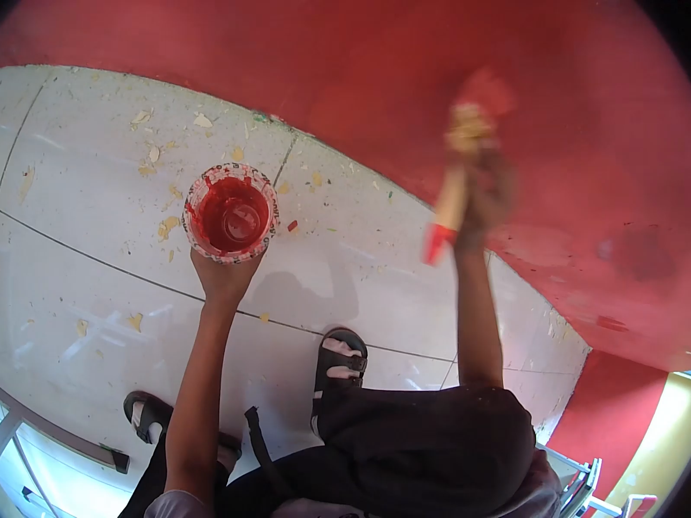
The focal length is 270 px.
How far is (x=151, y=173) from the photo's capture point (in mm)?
326

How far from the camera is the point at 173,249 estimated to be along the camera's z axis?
35.5 cm

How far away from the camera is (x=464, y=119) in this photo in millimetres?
201

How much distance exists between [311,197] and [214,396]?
347 mm

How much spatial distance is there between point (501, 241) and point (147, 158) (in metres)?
0.756

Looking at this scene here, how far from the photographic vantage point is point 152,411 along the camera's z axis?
0.311 m

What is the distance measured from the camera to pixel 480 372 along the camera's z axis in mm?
308

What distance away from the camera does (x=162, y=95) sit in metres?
0.309

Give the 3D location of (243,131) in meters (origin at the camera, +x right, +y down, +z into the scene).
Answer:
(-0.166, -0.216, 0.385)

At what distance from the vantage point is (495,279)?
2.383 feet

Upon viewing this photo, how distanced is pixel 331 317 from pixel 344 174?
0.443 metres

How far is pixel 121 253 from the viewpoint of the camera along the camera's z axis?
1.042ft

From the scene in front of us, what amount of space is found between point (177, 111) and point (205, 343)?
375mm

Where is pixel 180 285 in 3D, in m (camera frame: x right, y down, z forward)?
(-0.262, 0.040, 0.365)

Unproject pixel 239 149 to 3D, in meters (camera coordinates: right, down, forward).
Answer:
(-0.170, -0.183, 0.387)

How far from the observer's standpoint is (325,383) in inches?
17.24
